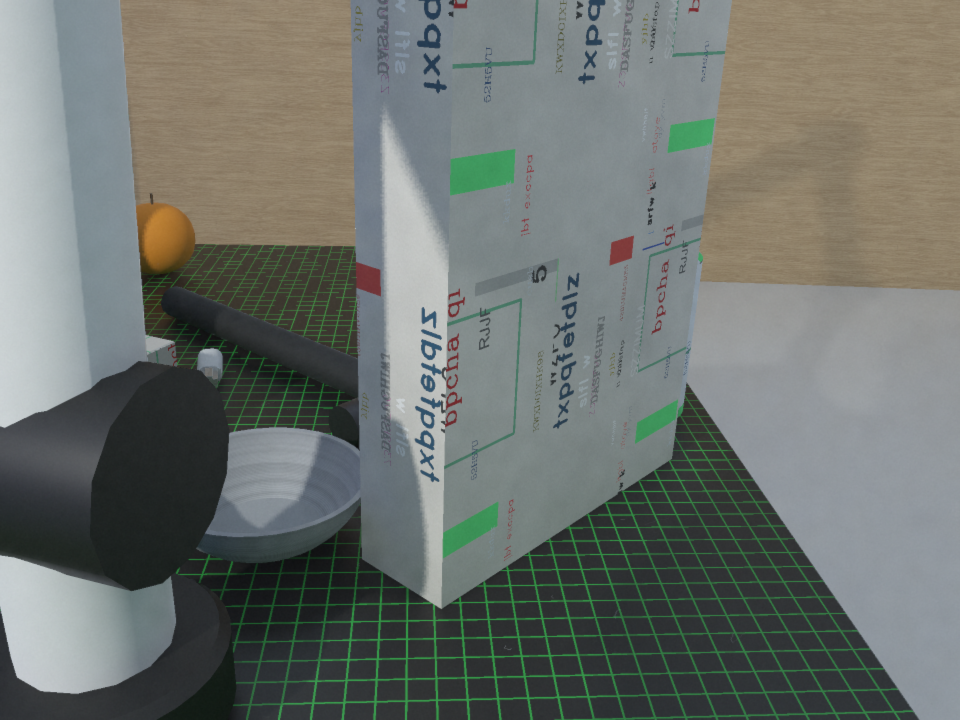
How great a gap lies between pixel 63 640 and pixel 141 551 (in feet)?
0.151

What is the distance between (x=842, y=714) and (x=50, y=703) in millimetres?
291

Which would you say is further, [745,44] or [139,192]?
[139,192]

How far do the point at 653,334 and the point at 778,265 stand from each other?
9.403 ft

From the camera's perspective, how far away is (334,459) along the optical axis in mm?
477

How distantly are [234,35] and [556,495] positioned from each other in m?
2.804

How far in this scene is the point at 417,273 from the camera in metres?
0.353

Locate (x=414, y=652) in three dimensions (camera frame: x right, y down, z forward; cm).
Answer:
(-2.8, 12.3, 37.6)

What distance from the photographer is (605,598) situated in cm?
41.4

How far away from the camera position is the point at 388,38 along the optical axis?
330 millimetres

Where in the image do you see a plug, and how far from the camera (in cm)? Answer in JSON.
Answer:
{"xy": [211, 365], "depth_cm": 61.4}

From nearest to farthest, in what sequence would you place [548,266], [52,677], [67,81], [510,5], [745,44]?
[67,81] → [52,677] → [510,5] → [548,266] → [745,44]

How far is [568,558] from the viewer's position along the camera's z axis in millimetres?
442

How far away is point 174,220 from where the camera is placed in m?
0.817

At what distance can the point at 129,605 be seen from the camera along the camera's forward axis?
11.81 inches

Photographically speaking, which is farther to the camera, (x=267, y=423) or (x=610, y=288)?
(x=267, y=423)

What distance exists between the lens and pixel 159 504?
0.935ft

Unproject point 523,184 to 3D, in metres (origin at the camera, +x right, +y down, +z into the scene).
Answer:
(0.018, -0.071, 0.360)
